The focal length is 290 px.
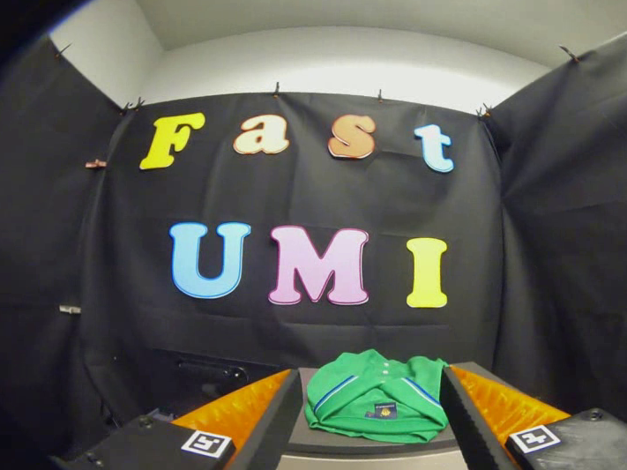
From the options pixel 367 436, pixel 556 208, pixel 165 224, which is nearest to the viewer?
pixel 367 436

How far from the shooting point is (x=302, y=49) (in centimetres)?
138.6

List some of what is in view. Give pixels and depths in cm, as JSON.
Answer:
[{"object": "small square black-and-white marker", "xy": [207, 443], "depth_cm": 5.9}, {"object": "green garment", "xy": [377, 407], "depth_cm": 30.1}]

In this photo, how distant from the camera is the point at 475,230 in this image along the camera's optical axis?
1002 mm

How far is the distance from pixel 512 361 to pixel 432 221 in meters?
0.69

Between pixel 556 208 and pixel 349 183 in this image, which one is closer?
pixel 556 208

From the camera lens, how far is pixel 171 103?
1.28 meters

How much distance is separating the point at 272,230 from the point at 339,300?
0.37 metres

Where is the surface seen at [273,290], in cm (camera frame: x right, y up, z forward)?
(-14.2, -21.6, 97.8)

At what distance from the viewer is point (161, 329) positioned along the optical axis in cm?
91.4

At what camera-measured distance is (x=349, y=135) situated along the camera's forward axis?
46.29 inches

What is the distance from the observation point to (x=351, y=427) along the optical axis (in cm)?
27.6

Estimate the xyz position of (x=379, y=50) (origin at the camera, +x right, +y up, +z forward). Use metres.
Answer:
(0.309, 1.262, 1.347)

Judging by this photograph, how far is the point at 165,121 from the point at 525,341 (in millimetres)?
1924

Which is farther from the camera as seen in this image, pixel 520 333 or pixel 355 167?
pixel 355 167

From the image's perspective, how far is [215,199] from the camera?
3.567 feet

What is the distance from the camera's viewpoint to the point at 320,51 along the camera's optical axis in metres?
1.37

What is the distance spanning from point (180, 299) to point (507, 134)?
1.55 meters
